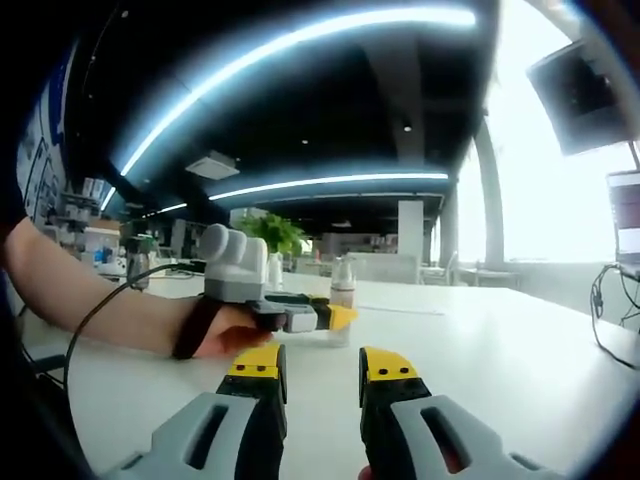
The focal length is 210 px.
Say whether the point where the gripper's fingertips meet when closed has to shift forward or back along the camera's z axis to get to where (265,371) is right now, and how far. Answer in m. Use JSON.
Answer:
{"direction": "back", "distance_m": 0.051}

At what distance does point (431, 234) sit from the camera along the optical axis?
5.17m

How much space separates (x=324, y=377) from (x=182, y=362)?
0.511 ft

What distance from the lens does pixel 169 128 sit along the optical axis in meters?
2.33

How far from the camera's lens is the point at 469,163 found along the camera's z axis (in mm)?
2768

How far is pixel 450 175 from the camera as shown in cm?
364.5

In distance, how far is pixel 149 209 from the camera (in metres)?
4.55

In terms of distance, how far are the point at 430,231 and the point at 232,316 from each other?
227.47 inches

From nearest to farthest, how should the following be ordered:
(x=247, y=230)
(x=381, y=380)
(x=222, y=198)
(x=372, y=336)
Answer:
1. (x=381, y=380)
2. (x=372, y=336)
3. (x=247, y=230)
4. (x=222, y=198)

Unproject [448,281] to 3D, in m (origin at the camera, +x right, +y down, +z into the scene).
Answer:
(1.484, 0.430, 2.329)

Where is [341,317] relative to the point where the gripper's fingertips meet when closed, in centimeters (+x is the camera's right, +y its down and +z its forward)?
(0.3, 2.7, 11.2)

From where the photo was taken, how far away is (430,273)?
2839mm

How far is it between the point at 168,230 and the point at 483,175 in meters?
6.97

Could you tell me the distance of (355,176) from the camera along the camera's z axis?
4.05 meters

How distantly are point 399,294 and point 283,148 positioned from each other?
3281 millimetres

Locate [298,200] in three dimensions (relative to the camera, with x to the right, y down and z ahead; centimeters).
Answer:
(-76.4, -115.6, 515.9)

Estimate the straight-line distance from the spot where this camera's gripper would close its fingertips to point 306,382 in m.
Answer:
0.10

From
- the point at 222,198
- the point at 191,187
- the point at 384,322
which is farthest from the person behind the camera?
the point at 222,198

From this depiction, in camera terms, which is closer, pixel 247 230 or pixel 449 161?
pixel 247 230

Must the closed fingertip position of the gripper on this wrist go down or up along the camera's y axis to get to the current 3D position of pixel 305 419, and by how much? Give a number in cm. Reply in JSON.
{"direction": "down", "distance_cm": 7.5}

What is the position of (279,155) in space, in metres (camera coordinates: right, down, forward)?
(-0.888, -1.634, 3.472)

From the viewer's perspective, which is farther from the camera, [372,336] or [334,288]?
[372,336]

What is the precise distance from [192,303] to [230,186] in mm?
5102

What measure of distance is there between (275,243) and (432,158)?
345.3 centimetres

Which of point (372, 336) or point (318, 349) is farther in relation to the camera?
point (372, 336)

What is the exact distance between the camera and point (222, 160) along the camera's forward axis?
3.48m

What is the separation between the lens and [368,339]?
306 millimetres
